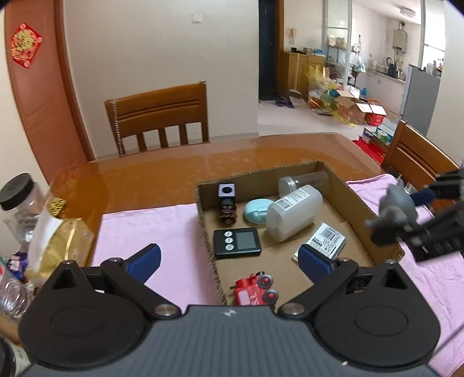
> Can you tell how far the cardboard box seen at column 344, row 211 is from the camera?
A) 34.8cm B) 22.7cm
A
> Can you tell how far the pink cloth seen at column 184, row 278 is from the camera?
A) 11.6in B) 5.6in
A
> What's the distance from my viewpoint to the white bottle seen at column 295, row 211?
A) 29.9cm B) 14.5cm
A
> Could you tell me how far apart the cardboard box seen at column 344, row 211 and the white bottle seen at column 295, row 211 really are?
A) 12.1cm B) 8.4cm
A
